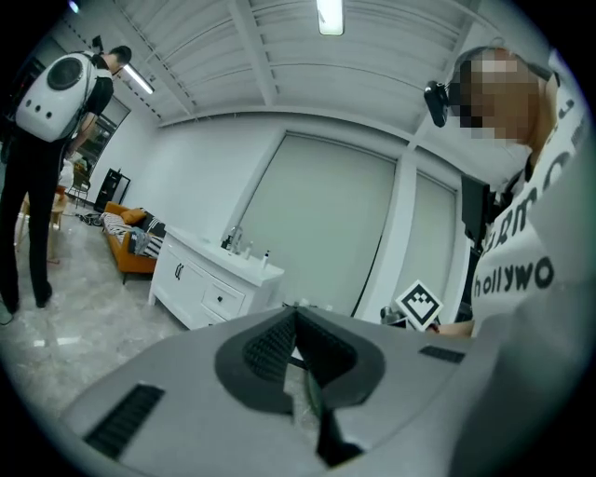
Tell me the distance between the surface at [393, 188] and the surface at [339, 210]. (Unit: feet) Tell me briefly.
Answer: Approximately 2.4 feet.
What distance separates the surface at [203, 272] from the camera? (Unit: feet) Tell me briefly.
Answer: Roughly 2.8 feet.
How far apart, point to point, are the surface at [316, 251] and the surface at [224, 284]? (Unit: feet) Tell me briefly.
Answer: Somewhere around 3.0 feet.
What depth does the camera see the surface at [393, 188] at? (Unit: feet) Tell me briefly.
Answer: It's 4.7 feet away.
